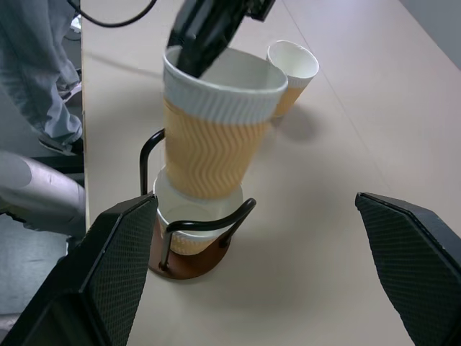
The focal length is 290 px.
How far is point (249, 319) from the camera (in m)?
0.284
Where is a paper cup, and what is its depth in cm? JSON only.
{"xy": [218, 113], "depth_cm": 13.9}
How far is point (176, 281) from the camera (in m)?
0.284
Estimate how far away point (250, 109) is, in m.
0.140
